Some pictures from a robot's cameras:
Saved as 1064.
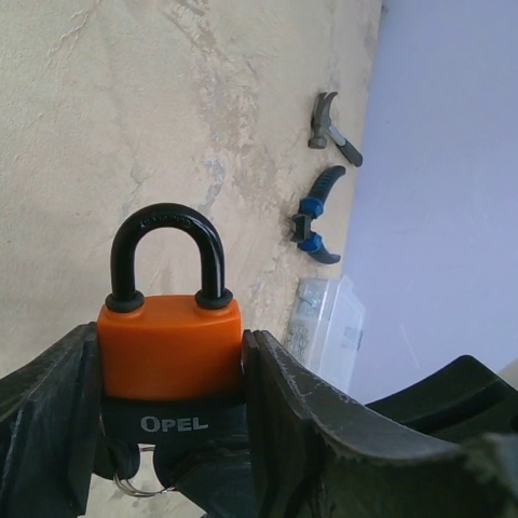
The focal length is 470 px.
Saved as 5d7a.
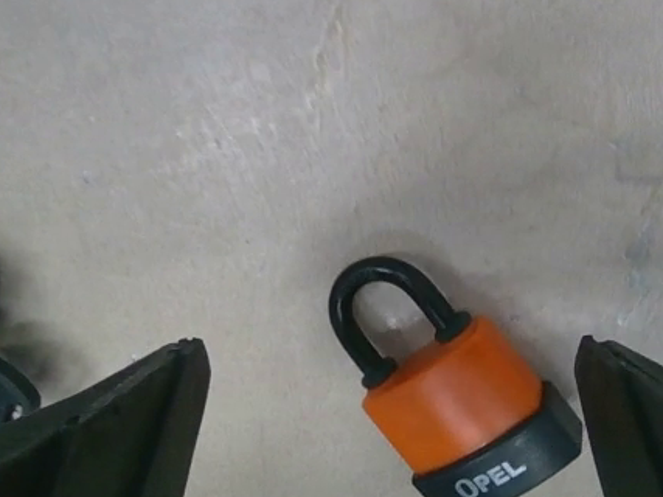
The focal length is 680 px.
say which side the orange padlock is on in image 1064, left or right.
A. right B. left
B
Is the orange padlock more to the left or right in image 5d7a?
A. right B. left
A
